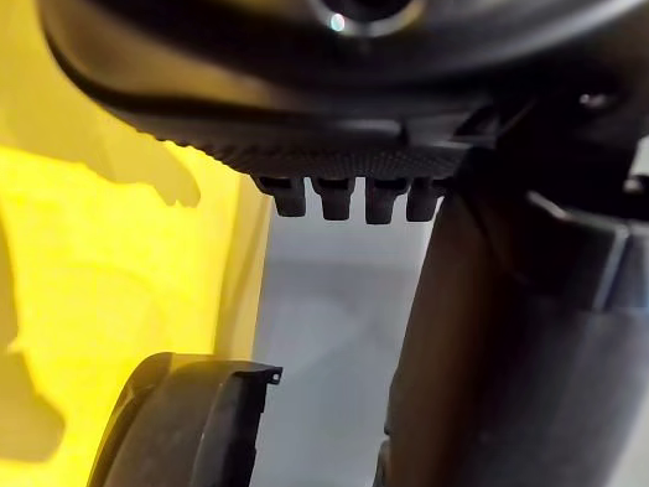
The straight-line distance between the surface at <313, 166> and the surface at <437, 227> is 0.026m.
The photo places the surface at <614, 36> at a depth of 0.040m.
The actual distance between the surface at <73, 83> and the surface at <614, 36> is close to 0.070m.
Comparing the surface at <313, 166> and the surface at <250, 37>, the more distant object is the surface at <313, 166>.
